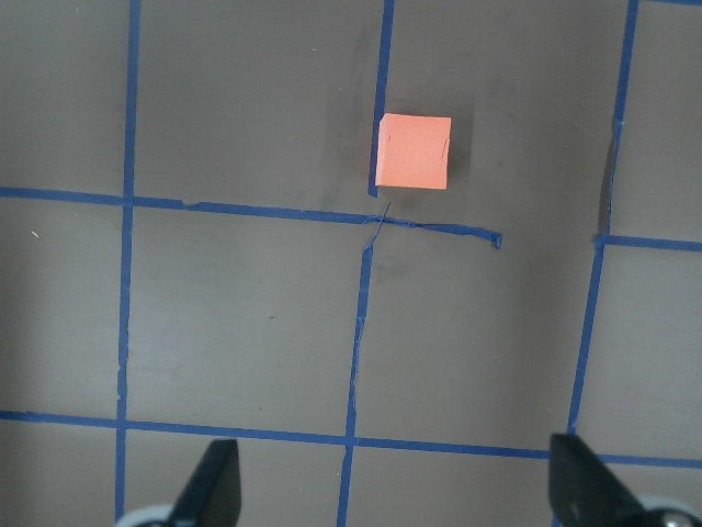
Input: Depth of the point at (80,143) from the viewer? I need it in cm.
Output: 49.4
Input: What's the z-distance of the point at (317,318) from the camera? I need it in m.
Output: 0.521
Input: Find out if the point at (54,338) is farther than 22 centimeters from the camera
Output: yes
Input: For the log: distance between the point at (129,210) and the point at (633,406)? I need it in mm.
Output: 558
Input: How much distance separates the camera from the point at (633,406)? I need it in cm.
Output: 53.8
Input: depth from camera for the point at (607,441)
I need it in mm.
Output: 543
